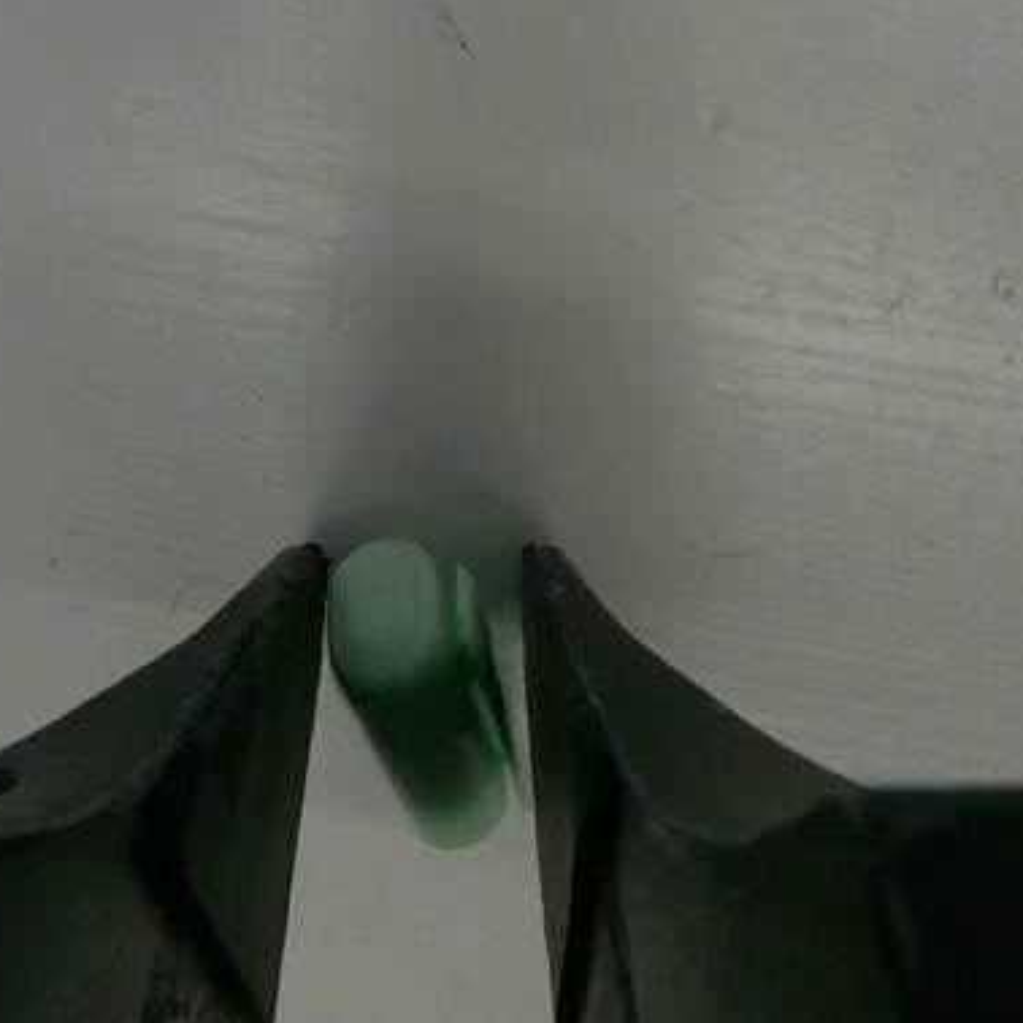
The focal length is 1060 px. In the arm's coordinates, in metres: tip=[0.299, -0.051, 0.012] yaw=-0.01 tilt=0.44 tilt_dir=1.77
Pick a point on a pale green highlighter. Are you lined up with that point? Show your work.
Pale green highlighter: at (410, 642)
Spot straight below the gripper: (437, 566)
Offset right in the image ≈ -0.001 m
Offset up in the image ≈ 0.000 m
Image right, in the arm's axes = (cos(yaw), sin(yaw)) = (cos(-0.01), sin(-0.01)) = (1.000, -0.010)
Image up, in the arm's axes = (-sin(yaw), cos(yaw)) = (0.010, 1.000)
Move = offset right × image right + offset up × image up = -0.001 × (1.000, -0.010) + 0.000 × (0.010, 1.000) = (-0.001, 0.000) m
Goal = tip + move = (0.299, -0.051) + (-0.001, 0.000) = (0.298, -0.051) m
Distance to move = √((-0.001)² + 0.000²) = 0.001 m
Lined up (within 0.02 m)? 0.001 < 0.02, so yes
